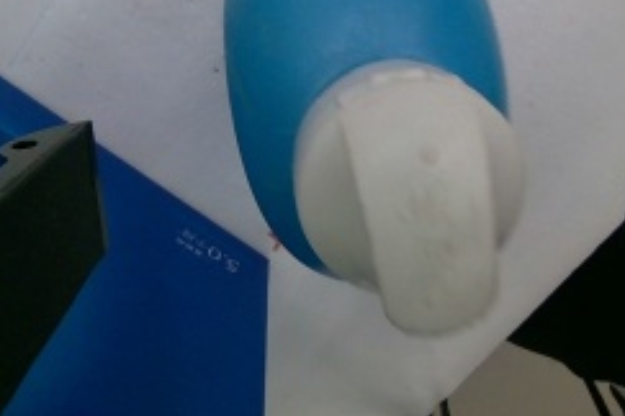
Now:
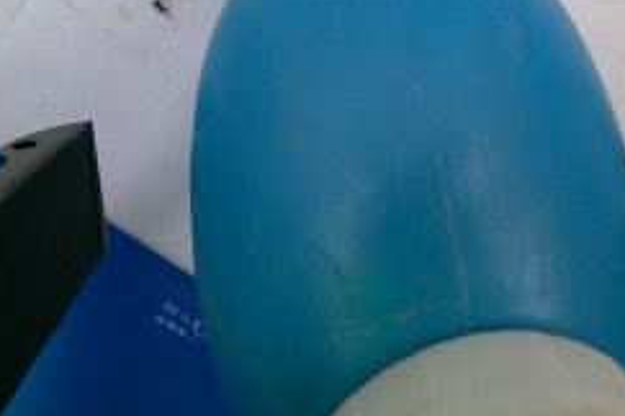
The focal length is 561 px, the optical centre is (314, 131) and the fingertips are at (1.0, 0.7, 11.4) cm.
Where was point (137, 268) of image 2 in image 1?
[158, 204]
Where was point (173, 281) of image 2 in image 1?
[189, 217]
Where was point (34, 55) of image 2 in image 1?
[74, 24]
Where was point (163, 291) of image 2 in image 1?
[180, 221]
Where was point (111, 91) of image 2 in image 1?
[138, 54]
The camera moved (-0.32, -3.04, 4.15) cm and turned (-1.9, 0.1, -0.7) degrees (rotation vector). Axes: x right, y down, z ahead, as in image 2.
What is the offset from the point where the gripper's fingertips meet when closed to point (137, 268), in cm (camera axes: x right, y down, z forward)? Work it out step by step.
In image 1: (158, 204)
Lens distortion: small
Corrected for the turn = (158, 204) rotated by (1.9, -0.1, 0.7) degrees = (157, 183)
Disparity in y = 183 - 268 = -85 px
Pixels from centre = 183 - 131 = 52 px
Depth = (focal length × move down - pixels from centre × move ahead) / disparity = (561 × (-3.04) - 52 × 4.15) / (-85) = (-1705.44 - 215.8) / (-85) = -1921.24 / (-85) = 22.6 cm
Right of the camera = (x - centre x) × depth / focal length = (137 - 314) × 22.6 / 561 = -7.1 cm
Down from the camera = (y - centre y) × depth / focal length = (268 - 131) × 22.6 / 561 = 5.5 cm
From the fingertips = (right, down, depth) - fingertips = (-7.1, 5.5, 22.6) - (1.0, 0.7, 11.4) = (-8.1, 4.8, 11.2) cm
Would closing now pinch that exact spot? no
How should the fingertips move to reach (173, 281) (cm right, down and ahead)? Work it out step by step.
In image 1: (189, 217)
Lens distortion: small
Corrected for the turn = (189, 217) rotated by (1.9, -0.1, 0.7) degrees = (188, 197)
Disparity in y = 197 - 281 = -84 px
Pixels from centre = 197 - 131 = 66 px
Depth = (focal length × move down - pixels from centre × move ahead) / disparity = (561 × (-3.04) - 66 × 4.15) / (-84) = (-1705.44 - 273.9) / (-84) = -1979.34 / (-84) = 23.6 cm
Right of the camera = (x - centre x) × depth / focal length = (173 - 314) × 23.6 / 561 = -5.9 cm
Down from the camera = (y - centre y) × depth / focal length = (281 - 131) × 23.6 / 561 = 6.3 cm
From the fingertips = (right, down, depth) - fingertips = (-5.9, 6.3, 23.6) - (1.0, 0.7, 11.4) = (-6.9, 5.6, 12.2) cm
Would closing now pinch that exact spot? no
